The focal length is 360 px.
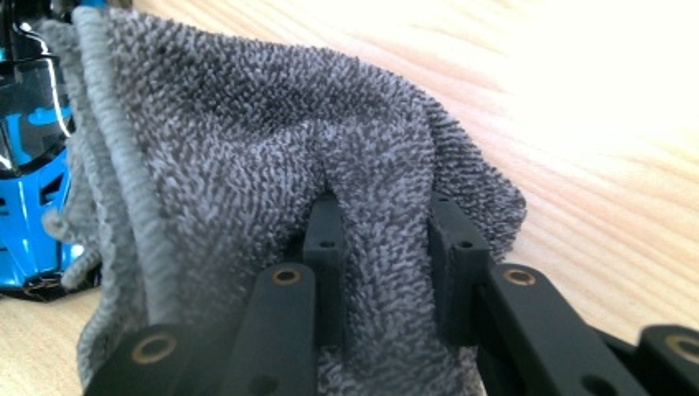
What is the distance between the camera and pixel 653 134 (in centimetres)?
14.7

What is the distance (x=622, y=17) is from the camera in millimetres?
170

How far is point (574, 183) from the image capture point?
0.136 m

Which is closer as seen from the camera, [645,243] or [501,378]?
[501,378]

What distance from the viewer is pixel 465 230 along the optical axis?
0.076 m

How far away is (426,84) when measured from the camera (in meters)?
0.148

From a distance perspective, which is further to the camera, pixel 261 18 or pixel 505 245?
pixel 261 18

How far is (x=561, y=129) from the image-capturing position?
0.475 ft

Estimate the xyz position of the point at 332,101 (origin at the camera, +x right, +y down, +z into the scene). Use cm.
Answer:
(-0.4, -2.3, 8.4)

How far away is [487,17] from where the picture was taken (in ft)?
0.539

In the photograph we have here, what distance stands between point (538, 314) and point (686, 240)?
0.119 metres

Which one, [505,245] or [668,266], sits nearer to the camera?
[505,245]

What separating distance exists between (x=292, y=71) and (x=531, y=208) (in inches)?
3.93

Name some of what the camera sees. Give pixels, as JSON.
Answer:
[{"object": "cloth", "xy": [272, 165]}]

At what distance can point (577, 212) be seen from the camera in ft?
0.434

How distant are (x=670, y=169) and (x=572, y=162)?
0.040 meters

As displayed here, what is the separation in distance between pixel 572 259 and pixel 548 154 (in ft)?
0.137

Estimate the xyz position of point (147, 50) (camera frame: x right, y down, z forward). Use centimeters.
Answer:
(-4.0, -3.0, 7.2)
